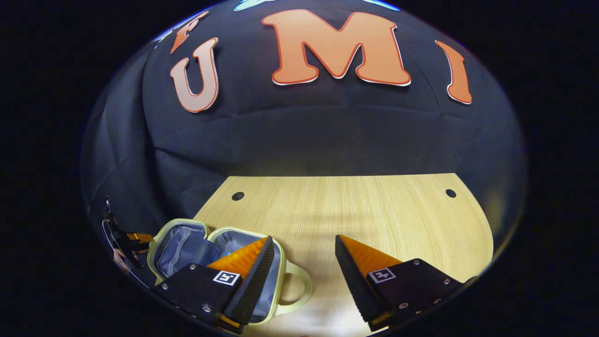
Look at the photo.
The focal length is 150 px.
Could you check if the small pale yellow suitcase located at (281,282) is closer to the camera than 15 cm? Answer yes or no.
no
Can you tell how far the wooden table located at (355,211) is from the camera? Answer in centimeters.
about 42.3 cm
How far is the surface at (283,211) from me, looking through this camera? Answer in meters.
about 0.467 m
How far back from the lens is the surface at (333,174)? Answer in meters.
about 0.552 m
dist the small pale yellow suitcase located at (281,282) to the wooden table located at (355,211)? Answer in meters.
about 0.313 m
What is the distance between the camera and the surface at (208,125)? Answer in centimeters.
about 45.6 cm
